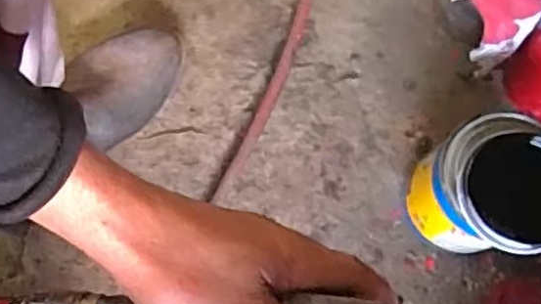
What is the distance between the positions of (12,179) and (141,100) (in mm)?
435

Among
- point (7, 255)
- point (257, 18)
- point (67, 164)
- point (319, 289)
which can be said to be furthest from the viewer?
point (257, 18)

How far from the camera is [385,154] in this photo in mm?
716

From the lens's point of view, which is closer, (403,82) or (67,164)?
(67,164)

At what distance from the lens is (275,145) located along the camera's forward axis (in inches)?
28.38

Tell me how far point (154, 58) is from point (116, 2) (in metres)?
0.112

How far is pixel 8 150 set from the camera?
268mm

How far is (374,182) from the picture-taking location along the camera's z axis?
2.331ft

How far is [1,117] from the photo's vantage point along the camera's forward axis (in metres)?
0.264

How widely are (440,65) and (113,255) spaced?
1.729ft

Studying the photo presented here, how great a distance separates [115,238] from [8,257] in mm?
453

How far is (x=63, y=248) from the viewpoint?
0.677 meters

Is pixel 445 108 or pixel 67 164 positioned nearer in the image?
pixel 67 164

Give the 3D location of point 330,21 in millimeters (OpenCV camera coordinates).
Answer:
(63, -139, 756)

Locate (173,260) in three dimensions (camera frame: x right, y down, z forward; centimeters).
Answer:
(-4.0, 4.5, 28.4)

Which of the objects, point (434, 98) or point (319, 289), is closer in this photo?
point (319, 289)

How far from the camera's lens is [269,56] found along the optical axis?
0.742m

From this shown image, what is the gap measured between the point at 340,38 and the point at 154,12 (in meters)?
0.203

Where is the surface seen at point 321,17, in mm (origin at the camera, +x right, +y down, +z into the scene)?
(53, -143, 756)

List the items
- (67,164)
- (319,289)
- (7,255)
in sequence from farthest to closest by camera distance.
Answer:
(7,255) > (319,289) > (67,164)

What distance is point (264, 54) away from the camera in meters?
0.742

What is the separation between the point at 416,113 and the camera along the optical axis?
72.7 centimetres

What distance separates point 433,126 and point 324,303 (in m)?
0.428
